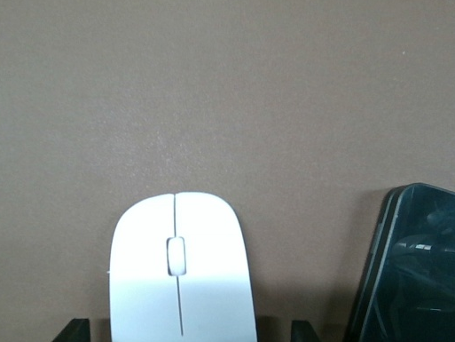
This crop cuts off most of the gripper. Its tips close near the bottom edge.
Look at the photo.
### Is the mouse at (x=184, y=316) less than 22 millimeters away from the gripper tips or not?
No.

